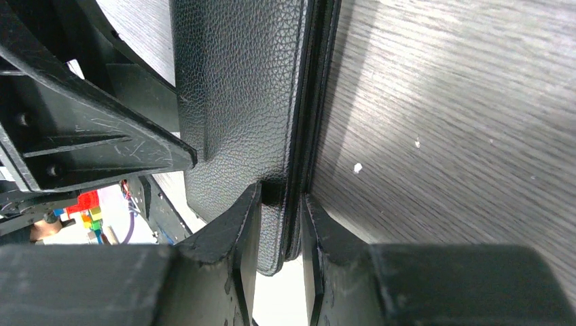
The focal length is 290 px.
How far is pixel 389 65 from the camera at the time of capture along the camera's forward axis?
0.10m

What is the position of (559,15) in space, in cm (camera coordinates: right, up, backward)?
(6.4, 3.5, -6.9)

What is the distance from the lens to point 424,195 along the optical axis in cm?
10.6

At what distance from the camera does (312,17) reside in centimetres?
10.8

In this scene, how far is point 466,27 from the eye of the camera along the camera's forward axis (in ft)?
0.27

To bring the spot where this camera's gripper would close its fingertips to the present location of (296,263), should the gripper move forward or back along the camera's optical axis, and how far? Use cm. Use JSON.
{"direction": "forward", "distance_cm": 2.8}

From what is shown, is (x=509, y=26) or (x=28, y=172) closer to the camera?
(x=509, y=26)

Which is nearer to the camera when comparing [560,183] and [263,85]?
[560,183]

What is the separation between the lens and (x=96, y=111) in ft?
0.48

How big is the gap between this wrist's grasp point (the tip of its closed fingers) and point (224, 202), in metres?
0.05

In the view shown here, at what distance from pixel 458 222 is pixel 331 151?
5.7 cm

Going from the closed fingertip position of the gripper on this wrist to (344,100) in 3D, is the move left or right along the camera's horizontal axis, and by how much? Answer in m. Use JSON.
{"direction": "right", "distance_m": 0.025}

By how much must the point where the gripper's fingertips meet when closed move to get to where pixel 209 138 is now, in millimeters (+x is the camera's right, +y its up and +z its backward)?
(-44, 32, -23)

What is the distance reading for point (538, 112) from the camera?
7.7 cm

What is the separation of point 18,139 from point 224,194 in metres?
0.10

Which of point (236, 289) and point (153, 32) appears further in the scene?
point (153, 32)

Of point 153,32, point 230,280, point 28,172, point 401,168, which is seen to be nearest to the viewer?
point 230,280

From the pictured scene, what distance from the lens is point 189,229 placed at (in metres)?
0.31

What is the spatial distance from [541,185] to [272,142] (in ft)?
0.31

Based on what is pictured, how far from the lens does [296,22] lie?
0.355 ft

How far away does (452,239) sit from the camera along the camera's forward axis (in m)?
0.10

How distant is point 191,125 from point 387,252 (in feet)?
0.55

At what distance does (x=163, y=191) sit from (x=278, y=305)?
20.3 centimetres

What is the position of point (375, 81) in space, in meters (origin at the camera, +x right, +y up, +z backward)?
(0.032, 0.031, -0.109)

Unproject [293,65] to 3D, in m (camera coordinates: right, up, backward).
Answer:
(0.002, 0.038, -0.114)

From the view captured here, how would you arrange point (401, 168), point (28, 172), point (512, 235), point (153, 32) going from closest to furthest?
point (512, 235), point (401, 168), point (28, 172), point (153, 32)

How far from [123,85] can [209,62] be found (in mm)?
76
